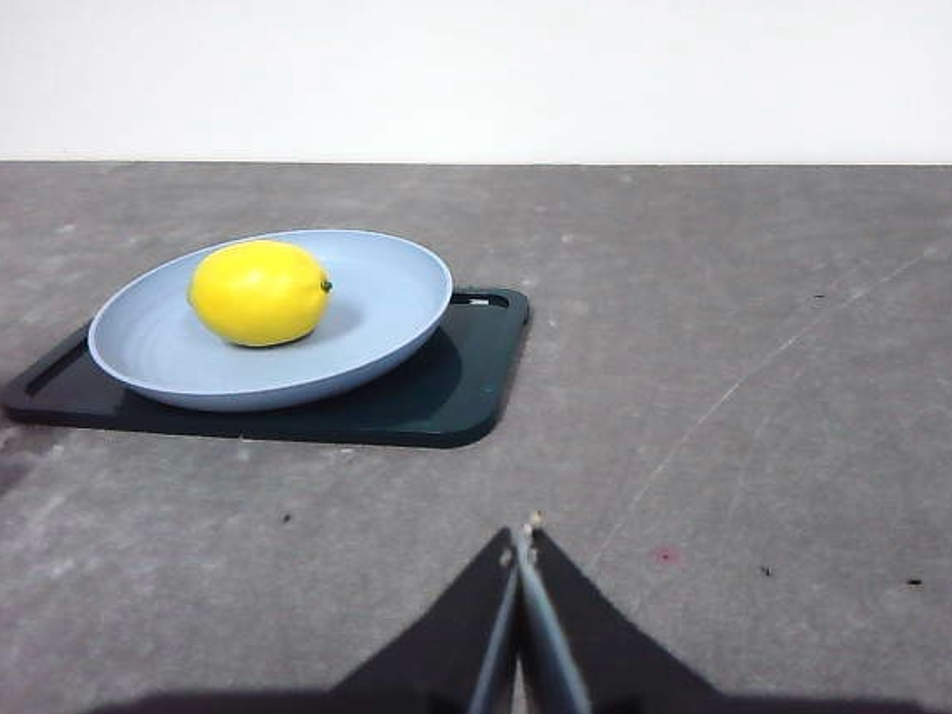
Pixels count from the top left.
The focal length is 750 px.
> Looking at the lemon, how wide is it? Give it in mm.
Around 72 mm
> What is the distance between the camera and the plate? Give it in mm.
Around 451 mm
